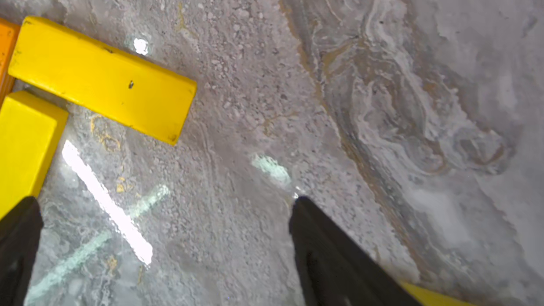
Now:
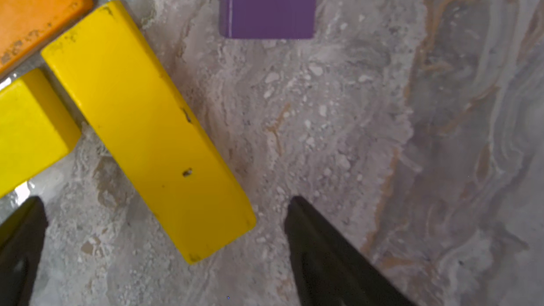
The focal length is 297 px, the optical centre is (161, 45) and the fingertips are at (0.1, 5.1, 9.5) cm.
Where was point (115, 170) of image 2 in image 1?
[104, 123]
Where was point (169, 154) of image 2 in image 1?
[112, 80]
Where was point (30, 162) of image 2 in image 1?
[40, 143]
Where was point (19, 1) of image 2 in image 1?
out of view
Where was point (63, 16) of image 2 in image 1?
[7, 44]
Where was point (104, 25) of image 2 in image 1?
[30, 32]
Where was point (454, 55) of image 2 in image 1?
out of view
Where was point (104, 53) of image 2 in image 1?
[41, 48]
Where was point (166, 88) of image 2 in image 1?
[87, 42]
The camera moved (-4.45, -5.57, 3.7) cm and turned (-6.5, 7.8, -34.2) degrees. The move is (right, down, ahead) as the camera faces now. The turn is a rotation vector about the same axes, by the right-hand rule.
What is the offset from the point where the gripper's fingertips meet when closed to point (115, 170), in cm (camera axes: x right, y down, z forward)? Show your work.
In image 1: (104, 123)
Lens distortion: small
Without the rotation = (104, 123) rotated by (6.5, -7.8, 34.2) degrees = (39, 34)
Shift in y = 34 − 170 = -136 px
Pixels from centre = 34 − 45 = -11 px
Depth = (focal length × move down − pixels from centre × move ahead) / shift = (297 × (-5.57) − (-11) × 3.7) / (-136) = (-1654.29 − (-40.7)) / (-136) = -1613.59 / (-136) = 11.9 cm
Right of the camera ≈ -1.8 cm
Down from the camera ≈ 4.6 cm
From the fingertips = (right, down, depth) − fingertips = (-1.8, 4.6, 11.9) − (0.1, 5.1, 9.5) = (-1.9, -0.5, 2.4) cm
Would closing now pinch that exact spot? no
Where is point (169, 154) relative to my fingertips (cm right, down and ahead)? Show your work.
In image 1: (112, 80)
Lens distortion: small
Without the rotation = (112, 80) rotated by (6.5, -7.8, 34.2) degrees = (70, 2)
Shift in y = 2 − 154 = -152 px
Pixels from centre = 2 − 45 = -43 px
Depth = (focal length × move down − pixels from centre × move ahead) / shift = (297 × (-5.57) − (-43) × 3.7) / (-152) = (-1654.29 − (-159.1)) / (-152) = -1495.19 / (-152) = 9.8 cm
Right of the camera ≈ 0.3 cm
Down from the camera ≈ 3.4 cm
From the fingertips = (right, down, depth) − fingertips = (0.3, 3.4, 9.8) − (0.1, 5.1, 9.5) = (0.2, -1.7, 0.3) cm
Would closing now pinch that exact spot? maybe
